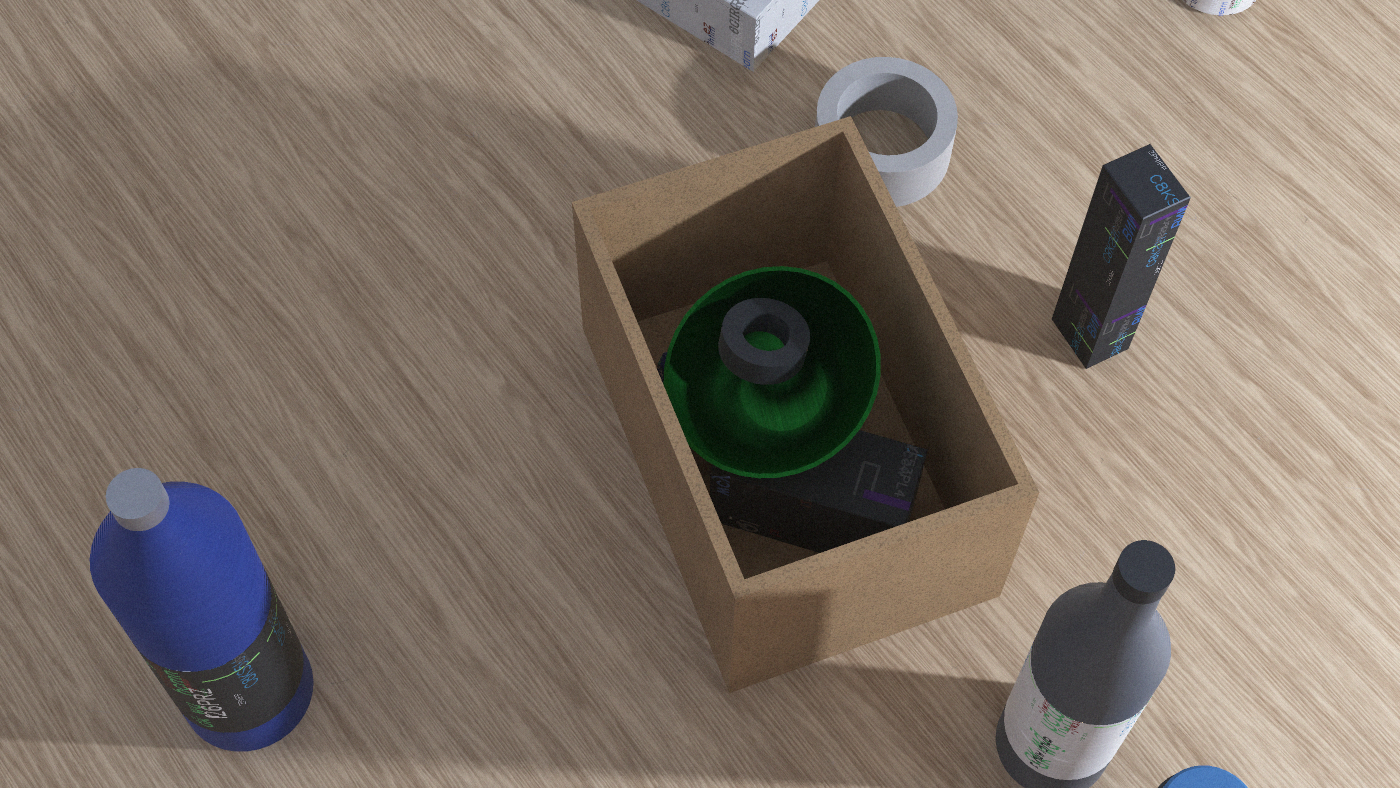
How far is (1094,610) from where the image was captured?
3.627 ft

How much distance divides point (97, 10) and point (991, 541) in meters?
0.85

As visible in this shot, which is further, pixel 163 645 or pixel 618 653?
pixel 618 653

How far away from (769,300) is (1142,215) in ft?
0.81

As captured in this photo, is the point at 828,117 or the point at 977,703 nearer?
the point at 977,703

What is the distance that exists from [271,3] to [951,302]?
60.1cm

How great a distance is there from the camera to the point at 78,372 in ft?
4.72

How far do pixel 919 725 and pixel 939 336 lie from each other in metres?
0.26

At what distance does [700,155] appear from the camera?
1.53 metres

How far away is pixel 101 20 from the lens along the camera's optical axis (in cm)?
158.8

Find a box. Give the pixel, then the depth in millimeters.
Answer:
(1119,254), 1319 millimeters

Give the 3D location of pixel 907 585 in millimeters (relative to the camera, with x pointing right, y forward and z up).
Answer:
(133, 1272, -123)

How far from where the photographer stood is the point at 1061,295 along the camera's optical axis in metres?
1.43

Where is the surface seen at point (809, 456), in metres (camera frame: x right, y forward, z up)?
(0.072, 1.293, -0.041)

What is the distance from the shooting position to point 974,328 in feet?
4.80

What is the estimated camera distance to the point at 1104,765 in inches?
49.62

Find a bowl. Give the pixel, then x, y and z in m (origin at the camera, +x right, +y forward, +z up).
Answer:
(789, 408), at (0.060, 1.324, -0.010)

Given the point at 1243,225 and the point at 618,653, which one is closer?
the point at 618,653

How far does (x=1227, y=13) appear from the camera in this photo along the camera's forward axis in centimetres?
159.0
